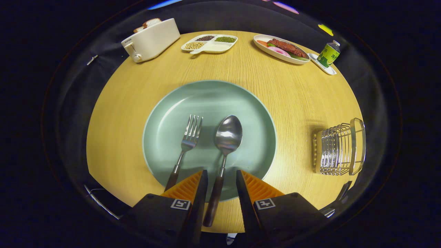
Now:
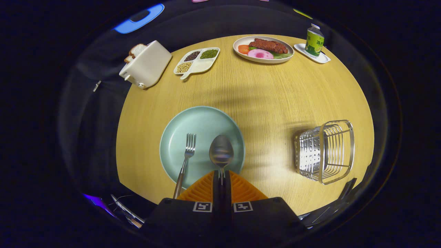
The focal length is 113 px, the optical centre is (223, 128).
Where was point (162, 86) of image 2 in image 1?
[162, 61]
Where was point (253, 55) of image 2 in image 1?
[273, 50]
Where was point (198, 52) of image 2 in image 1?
[213, 36]
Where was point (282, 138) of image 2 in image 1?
[303, 134]
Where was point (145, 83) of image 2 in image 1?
[143, 56]
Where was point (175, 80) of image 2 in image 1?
[180, 56]
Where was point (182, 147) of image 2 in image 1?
[179, 132]
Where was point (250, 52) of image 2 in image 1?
[270, 48]
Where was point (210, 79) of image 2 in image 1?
[225, 60]
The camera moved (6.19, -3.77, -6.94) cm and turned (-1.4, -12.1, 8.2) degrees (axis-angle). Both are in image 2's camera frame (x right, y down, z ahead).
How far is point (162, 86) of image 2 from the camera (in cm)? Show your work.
In image 1: (162, 61)
Lens distortion: too large to triangulate
Depth by eye ≈ 33.8 cm
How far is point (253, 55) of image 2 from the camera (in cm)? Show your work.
In image 1: (273, 50)
Lens distortion: too large to triangulate
Depth by eye ≈ 26.0 cm
